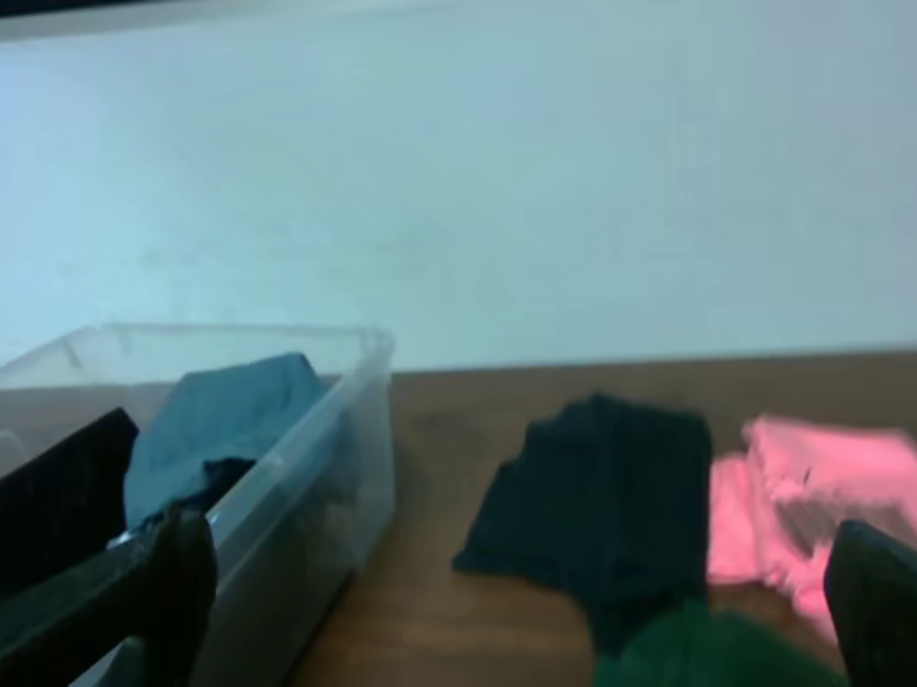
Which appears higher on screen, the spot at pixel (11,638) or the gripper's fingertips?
the gripper's fingertips
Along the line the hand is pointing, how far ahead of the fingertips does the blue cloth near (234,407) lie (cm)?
26.6 centimeters
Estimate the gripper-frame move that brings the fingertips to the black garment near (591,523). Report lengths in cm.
4.4 centimeters to the right; 20.1 centimeters down; 24.2 centimeters forward
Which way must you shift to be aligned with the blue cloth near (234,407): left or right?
left
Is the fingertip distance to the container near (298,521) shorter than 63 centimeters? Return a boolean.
true
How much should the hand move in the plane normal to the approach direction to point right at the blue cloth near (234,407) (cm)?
18.3 centimeters to the left; 13.0 centimeters down
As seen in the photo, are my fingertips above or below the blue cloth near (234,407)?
below
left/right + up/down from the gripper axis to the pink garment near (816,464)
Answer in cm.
19.3 centimeters to the right; 17.0 centimeters down
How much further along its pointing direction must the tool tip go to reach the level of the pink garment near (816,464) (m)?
0.264 meters
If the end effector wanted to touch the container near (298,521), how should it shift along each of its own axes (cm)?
11.8 centimeters to the left; 15.2 centimeters down; 18.5 centimeters forward
